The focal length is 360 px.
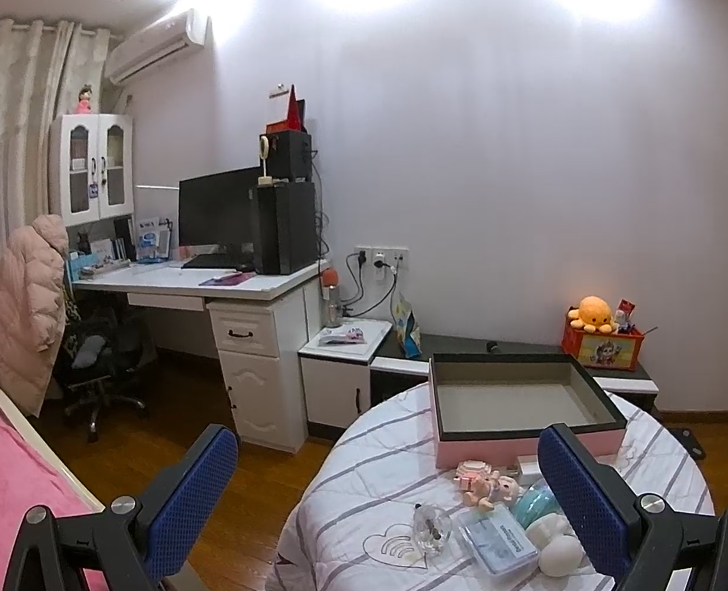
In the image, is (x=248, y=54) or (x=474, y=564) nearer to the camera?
(x=474, y=564)

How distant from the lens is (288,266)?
4.708ft

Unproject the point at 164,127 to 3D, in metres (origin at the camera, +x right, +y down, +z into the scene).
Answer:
(-1.245, -1.058, 1.838)

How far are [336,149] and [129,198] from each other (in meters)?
1.524

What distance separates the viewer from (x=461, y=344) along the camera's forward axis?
1.524 metres

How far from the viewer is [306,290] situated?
4.931 feet

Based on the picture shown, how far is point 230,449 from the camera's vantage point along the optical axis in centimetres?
10.5

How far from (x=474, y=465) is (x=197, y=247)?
1.888 metres

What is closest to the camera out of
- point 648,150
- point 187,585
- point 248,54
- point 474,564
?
point 474,564

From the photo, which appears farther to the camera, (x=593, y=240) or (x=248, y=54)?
(x=248, y=54)

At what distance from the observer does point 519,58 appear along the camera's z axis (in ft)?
3.979

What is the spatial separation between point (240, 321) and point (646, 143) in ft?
6.090

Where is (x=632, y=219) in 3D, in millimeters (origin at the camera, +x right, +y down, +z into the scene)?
(1152, -358, 1239)

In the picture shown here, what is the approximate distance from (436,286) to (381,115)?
0.808 meters

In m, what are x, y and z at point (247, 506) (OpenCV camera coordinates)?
(-0.445, 0.772, 1.133)

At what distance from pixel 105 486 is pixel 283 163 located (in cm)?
158.0

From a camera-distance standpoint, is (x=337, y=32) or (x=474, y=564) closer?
(x=474, y=564)

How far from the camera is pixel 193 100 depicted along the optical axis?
5.678 ft

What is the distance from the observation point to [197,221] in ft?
5.567

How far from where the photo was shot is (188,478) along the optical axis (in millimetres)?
79

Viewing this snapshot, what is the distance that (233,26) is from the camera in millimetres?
1543

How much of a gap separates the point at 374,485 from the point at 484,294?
50.13 inches

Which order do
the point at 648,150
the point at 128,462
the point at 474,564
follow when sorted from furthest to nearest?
the point at 128,462
the point at 648,150
the point at 474,564
